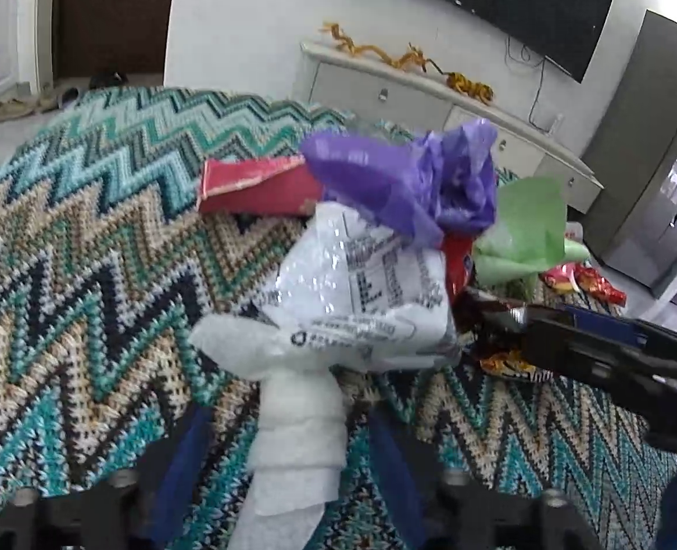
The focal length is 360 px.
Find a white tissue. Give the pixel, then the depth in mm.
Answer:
(289, 481), 89 mm

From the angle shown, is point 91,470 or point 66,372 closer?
point 91,470

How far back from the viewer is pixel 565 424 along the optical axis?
166 millimetres

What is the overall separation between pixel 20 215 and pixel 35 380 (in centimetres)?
12.0

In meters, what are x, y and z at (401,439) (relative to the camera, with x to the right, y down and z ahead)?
(0.019, 0.045, 0.090)

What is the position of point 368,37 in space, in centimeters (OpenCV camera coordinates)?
(17.2, -108.3, 136.2)

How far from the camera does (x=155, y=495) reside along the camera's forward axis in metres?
0.059

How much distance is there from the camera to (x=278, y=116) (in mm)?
330

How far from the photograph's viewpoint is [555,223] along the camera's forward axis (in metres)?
0.168

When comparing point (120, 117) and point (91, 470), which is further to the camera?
point (120, 117)

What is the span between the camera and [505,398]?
0.165 meters

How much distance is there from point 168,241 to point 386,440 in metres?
0.144

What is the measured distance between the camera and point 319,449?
0.095 meters

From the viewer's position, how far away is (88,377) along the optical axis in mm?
108

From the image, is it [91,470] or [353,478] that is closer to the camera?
[91,470]

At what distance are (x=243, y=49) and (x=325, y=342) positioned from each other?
1.668m

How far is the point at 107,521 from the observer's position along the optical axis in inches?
1.82

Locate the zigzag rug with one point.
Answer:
(33, 301)

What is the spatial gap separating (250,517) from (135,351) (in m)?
0.080
